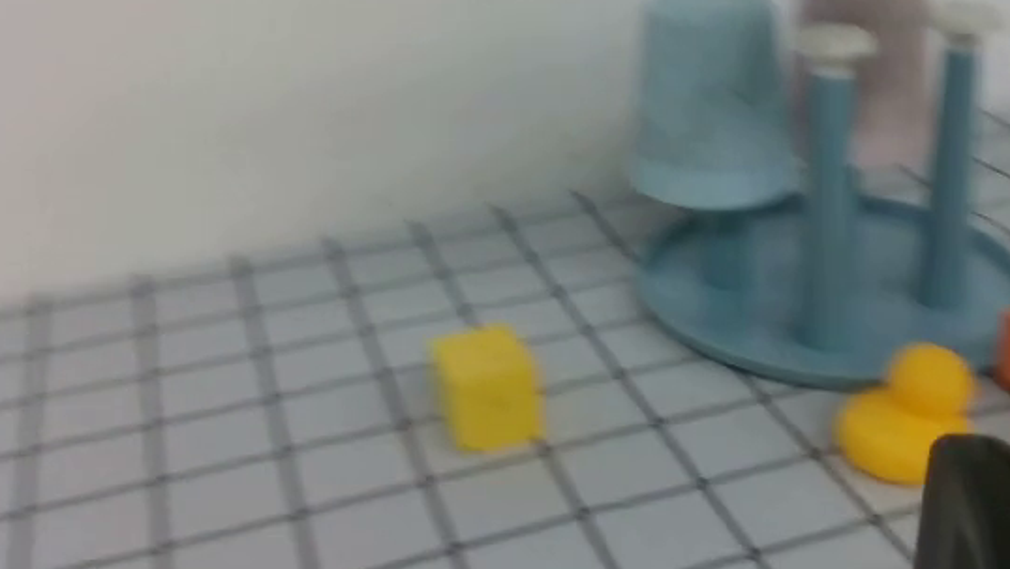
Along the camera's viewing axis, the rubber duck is 0.427 meters out.
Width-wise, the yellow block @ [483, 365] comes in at 0.037 meters.
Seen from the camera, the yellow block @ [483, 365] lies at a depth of 0.448 meters.
